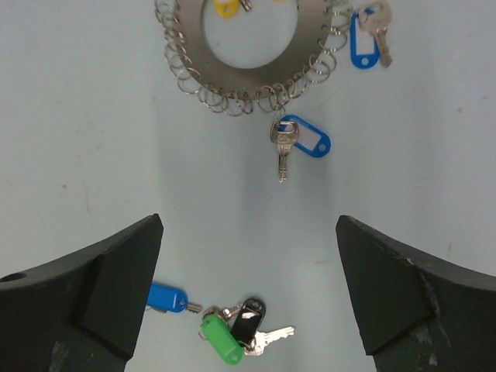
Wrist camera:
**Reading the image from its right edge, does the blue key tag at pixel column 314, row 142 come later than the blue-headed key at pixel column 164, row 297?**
No

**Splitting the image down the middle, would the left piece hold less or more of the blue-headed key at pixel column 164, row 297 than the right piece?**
More

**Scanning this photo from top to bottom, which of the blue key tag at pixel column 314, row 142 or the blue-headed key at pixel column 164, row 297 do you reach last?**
The blue-headed key

